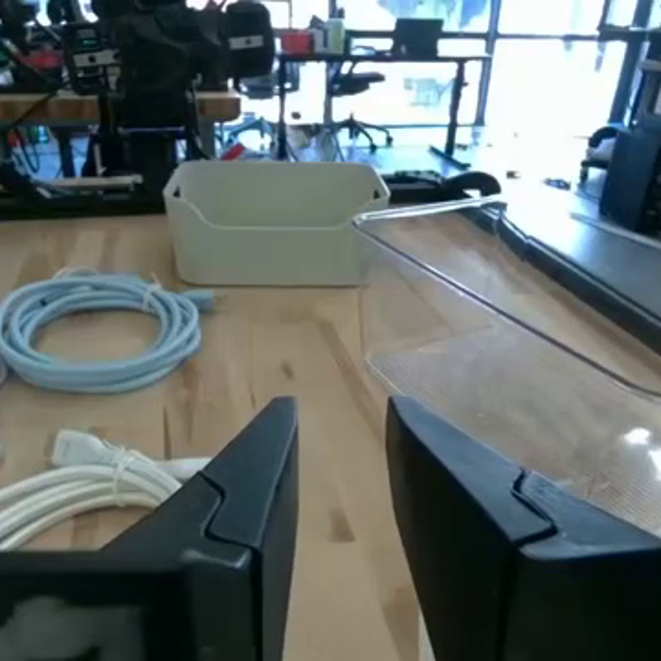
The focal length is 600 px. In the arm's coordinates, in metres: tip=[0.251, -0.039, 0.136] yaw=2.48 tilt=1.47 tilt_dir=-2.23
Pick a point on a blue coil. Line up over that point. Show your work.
Blue coil: pixel (90, 331)
Going straight down, the gripper lands: below the picture
Gap right in the picture ≈ -0.173 m
Gap up in the picture ≈ 0.319 m
Picture right, in the arm's axes = (cos(yaw), sin(yaw)) = (cos(2.48), sin(2.48)) = (-0.789, 0.614)
Picture up, in the arm's axes = (-sin(yaw), cos(yaw)) = (-0.614, -0.789)
Move = gap right * picture right + gap up * picture up = -0.173 * (-0.789, 0.614) + 0.319 * (-0.614, -0.789) = (-0.059, -0.358) m
New position = tip + move = (0.251, -0.039) + (-0.059, -0.358) = (0.192, -0.397) m
Length of the move = sqrt((-0.059)^2 + (-0.358)^2) = 0.363 m
Lined up before the move (within 0.02 m)? 0.363 >= 0.02, so no
